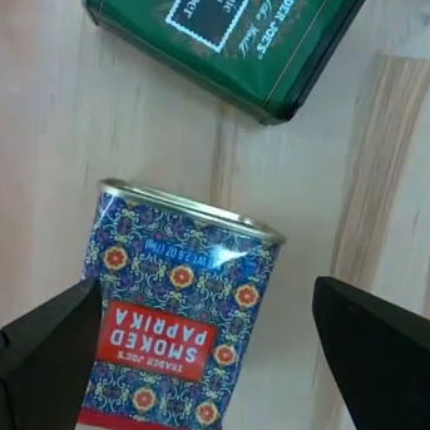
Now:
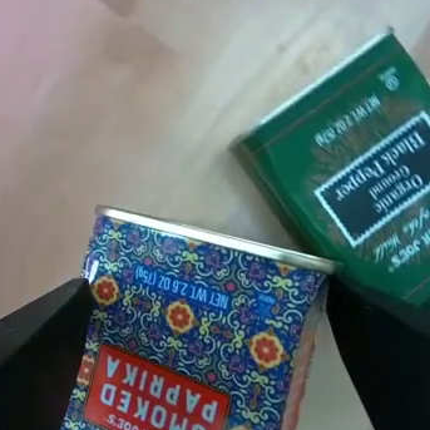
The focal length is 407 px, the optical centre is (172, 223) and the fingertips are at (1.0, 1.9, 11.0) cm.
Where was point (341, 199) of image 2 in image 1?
[191, 16]
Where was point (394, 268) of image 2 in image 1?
[262, 55]
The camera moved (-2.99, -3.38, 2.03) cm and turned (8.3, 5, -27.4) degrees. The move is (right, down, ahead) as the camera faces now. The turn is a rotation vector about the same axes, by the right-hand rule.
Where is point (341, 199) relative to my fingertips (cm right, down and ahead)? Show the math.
In image 1: (191, 16)
Lens distortion: small
Corrected for the turn = (191, 16) rotated by (-8.3, -5, 27.4) degrees = (230, 106)
Parallax in x = 230 - 341 = -111 px
Pixels from centre = 230 - 172 = 58 px
Depth = (focal length · move right - pixels from centre · move ahead) / parallax = (407 · (-2.99) - 58 · 2.03) / (-111) = (-1216.93 - 117.74) / (-111) = -1334.67 / (-111) = 12.0 cm
Right of the camera = (x - centre x) · depth / focal length = (341 - 172) · 12.0 / 407 = 5.0 cm
Down from the camera = (y - centre y) · depth / focal length = (199 - 223) · 12.0 / 407 = -0.7 cm
From the fingertips = (right, down, depth) - fingertips = (5.0, -0.7, 12.0) - (1.0, 1.9, 11.0) = (4.0, -2.6, 1.0) cm
Is that point where the fingertips would close? no
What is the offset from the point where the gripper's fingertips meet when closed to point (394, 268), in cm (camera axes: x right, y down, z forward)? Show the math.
In image 1: (262, 55)
Lens distortion: small
Corrected for the turn = (262, 55) rotated by (-8.3, -5, 27.4) degrees = (273, 169)
Parallax in x = 273 - 394 = -121 px
Pixels from centre = 273 - 172 = 101 px
Depth = (focal length · move right - pixels from centre · move ahead) / parallax = (407 · (-2.99) - 101 · 2.03) / (-121) = (-1216.93 - 205.03) / (-121) = -1421.96 / (-121) = 11.8 cm
Right of the camera = (x - centre x) · depth / focal length = (394 - 172) · 11.8 / 407 = 6.4 cm
Down from the camera = (y - centre y) · depth / focal length = (268 - 223) · 11.8 / 407 = 1.3 cm
From the fingertips = (right, down, depth) - fingertips = (6.4, 1.3, 11.8) - (1.0, 1.9, 11.0) = (5.4, -0.6, 0.8) cm
Is that point where the fingertips would close? no
